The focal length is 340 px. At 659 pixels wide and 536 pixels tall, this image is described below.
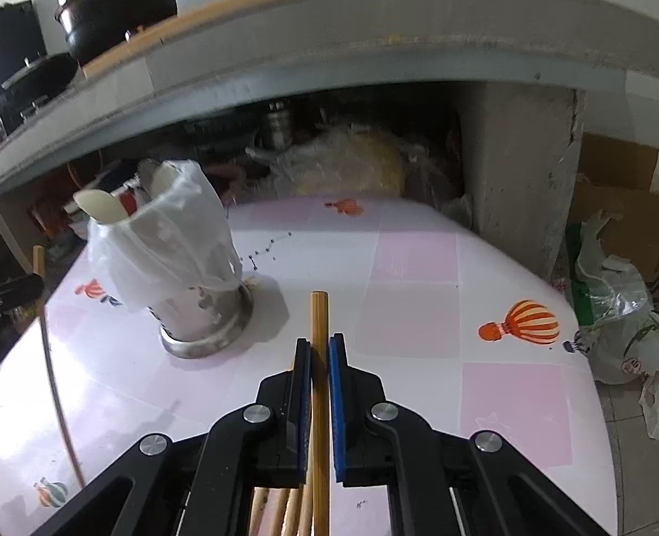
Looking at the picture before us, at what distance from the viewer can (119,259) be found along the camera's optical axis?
233 mm

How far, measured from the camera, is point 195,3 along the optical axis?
67.4 cm

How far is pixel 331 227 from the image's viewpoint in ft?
1.490

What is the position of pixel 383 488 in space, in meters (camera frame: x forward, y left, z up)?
(0.203, -0.040, -0.159)

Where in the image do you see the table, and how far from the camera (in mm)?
[430, 288], 342 mm

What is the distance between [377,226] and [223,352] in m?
0.251

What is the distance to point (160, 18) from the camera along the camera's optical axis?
0.495 metres

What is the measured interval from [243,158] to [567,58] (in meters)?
0.778

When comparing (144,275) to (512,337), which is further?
(512,337)

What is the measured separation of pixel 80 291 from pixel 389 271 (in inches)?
19.53

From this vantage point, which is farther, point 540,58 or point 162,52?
point 162,52

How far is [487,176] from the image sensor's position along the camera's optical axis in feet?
1.246

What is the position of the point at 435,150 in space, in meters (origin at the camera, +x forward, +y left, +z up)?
(0.601, -0.206, 0.227)

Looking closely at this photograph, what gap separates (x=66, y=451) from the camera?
23.6 cm

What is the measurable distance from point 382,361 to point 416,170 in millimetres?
392

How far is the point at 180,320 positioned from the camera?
1.000 feet

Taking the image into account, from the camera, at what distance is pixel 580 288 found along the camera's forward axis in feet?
1.589

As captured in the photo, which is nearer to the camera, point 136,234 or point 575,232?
point 136,234
